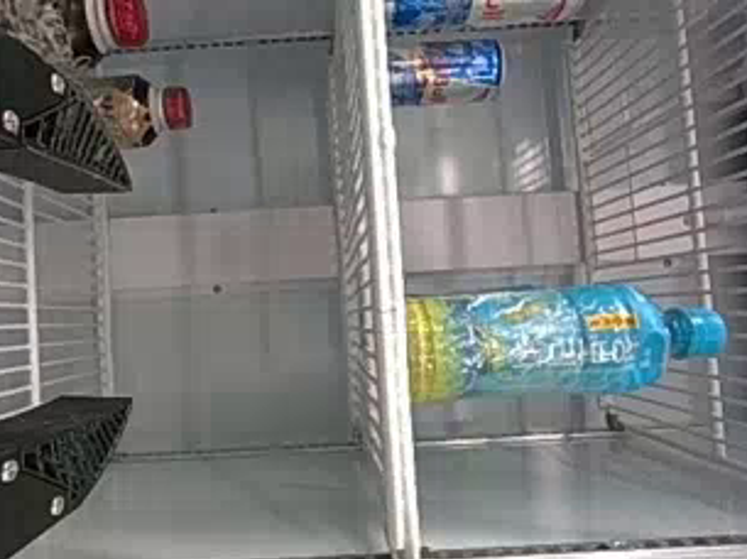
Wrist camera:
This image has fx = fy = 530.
Quick check: the cap near (x=696, y=324) wider than 1.9cm? Write 1 for yes and 0 for no.
=> 1
